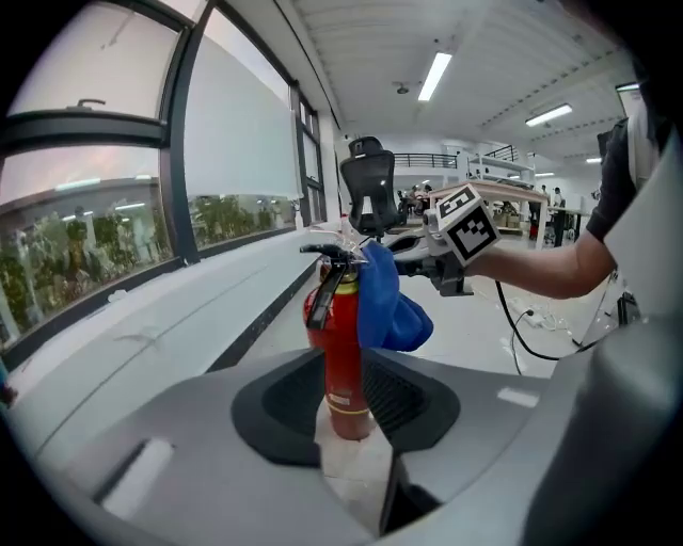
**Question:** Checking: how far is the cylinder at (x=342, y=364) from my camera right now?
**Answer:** 0.183 meters

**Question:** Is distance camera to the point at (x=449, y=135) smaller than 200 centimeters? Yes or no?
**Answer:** no

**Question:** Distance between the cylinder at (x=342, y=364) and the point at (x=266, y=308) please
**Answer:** 0.721 meters

